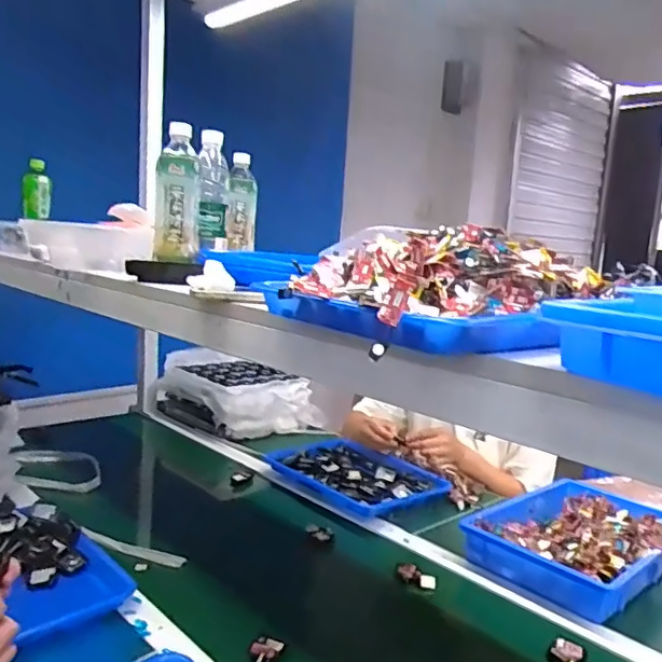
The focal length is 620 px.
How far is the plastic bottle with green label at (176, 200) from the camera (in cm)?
84.9
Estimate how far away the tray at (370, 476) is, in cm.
120.2
